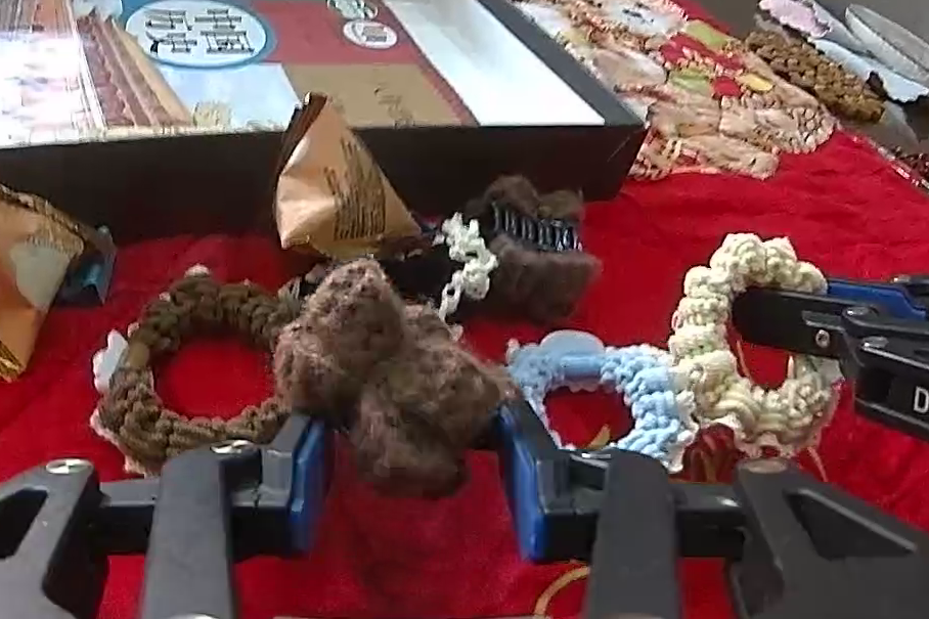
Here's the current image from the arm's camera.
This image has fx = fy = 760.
**In a depth map where nearer surfaces are rendered brighter, which of the cream scrunchie near 783,419 or the brown scrunchie near 373,364 would appear darker?**
the cream scrunchie

**Sorting detections by x ascending, would the cream scrunchie near 783,419 come before or after an object sitting exactly at the image centre?**
after

**Which would survive longer if the image were gradually cropped from the left: the cream scrunchie near 783,419 or the brown scrunchie near 373,364?**
the cream scrunchie

**If the cream scrunchie near 783,419 were picked up and set down right beside the brown scrunchie near 373,364, would it have moved mostly away from the camera or toward the camera?**
toward the camera

